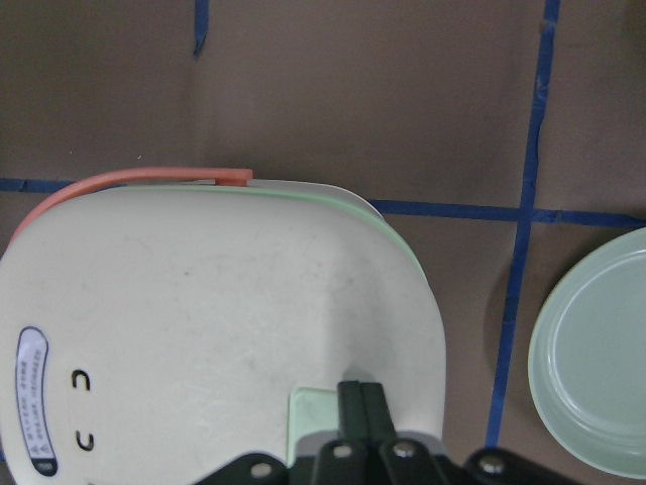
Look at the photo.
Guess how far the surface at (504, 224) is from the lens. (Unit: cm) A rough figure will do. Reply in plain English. It's about 35 cm away.
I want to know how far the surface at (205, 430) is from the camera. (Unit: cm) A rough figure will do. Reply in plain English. Looks like 18 cm.
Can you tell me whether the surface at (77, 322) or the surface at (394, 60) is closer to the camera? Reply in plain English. The surface at (77, 322) is nearer.
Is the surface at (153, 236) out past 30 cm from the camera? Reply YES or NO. NO
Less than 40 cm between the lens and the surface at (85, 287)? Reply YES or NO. YES
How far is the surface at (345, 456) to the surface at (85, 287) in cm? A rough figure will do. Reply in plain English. Roughly 13 cm in a straight line.
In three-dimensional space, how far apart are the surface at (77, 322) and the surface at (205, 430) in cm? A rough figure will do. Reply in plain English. I get 7 cm.
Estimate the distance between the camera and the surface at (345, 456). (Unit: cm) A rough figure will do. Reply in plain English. Around 11 cm.
